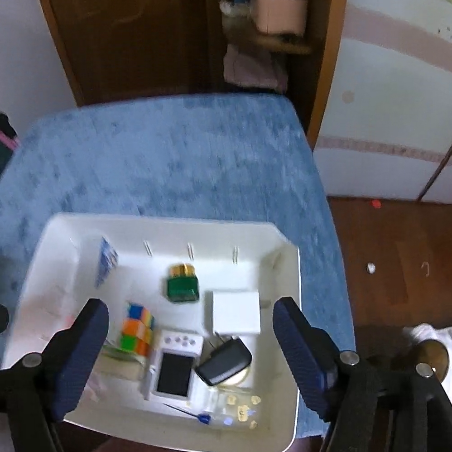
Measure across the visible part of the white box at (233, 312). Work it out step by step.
Real size ≈ 5.4 cm
Opposite edges: (211, 313), (259, 311)
Size in pixels = √((259 − 211)² + (313 − 311)²) = 48 px
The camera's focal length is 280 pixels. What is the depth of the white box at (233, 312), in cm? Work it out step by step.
Depth = focal length × real size ÷ size in pixels = 280 × 5.4 ÷ 48 = 31.5 cm
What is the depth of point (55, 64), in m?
1.200
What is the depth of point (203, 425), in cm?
25.9
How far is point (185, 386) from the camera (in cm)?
26.7
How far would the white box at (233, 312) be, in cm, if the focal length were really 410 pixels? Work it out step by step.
Depth = focal length × real size ÷ size in pixels = 410 × 5.4 ÷ 48 = 46.1 cm
